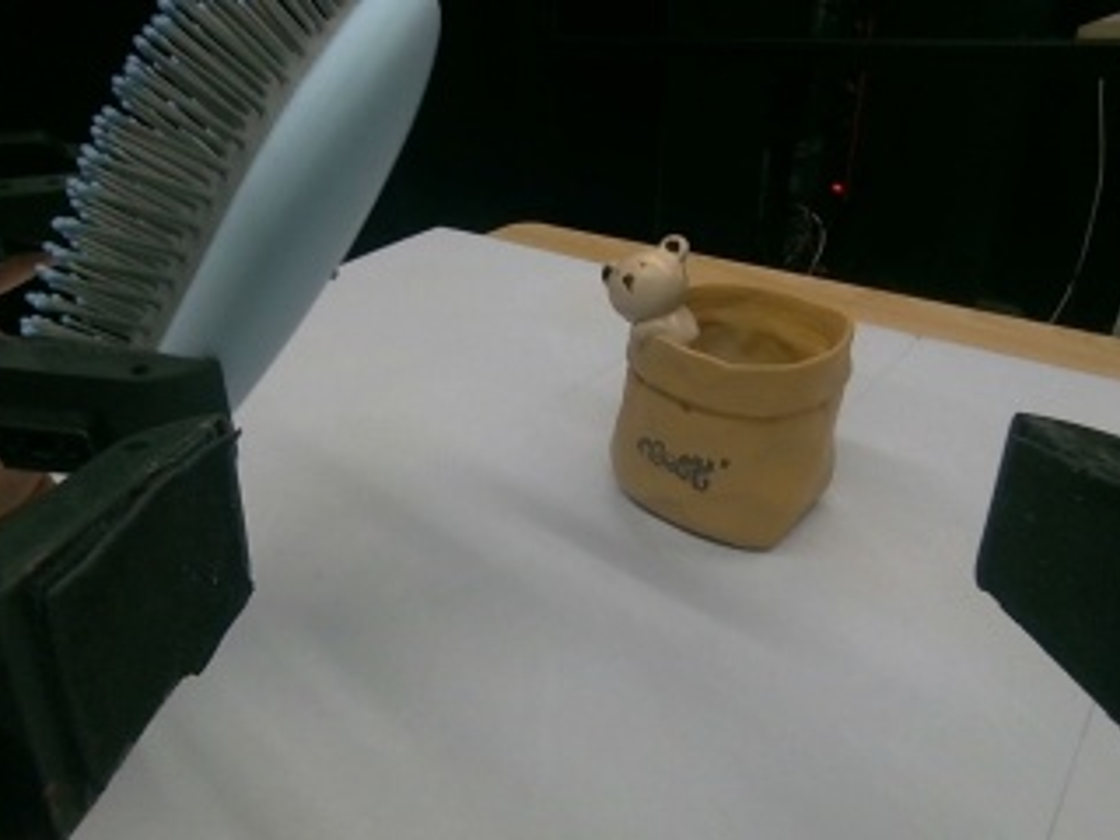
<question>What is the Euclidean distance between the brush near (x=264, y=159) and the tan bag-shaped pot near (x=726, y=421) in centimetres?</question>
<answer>Straight line: 17.3 cm.</answer>
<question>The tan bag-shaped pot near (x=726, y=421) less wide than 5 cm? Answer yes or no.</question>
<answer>No.</answer>
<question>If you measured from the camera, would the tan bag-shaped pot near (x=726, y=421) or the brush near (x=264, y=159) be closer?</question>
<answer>The brush, by the look of it.</answer>
